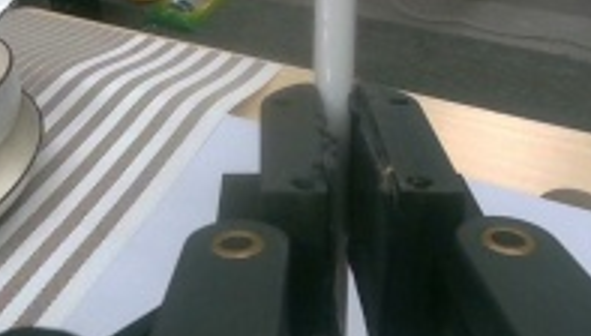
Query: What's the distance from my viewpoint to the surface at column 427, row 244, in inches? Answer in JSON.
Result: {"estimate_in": 3.1}
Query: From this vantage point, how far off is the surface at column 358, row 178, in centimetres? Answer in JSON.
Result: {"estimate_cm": 9.2}
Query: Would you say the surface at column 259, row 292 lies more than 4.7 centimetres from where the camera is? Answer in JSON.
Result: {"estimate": true}
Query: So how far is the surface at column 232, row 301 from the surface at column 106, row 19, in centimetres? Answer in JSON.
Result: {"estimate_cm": 187.3}
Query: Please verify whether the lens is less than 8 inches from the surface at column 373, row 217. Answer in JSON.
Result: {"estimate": true}
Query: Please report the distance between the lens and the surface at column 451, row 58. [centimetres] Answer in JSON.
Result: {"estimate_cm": 165.4}
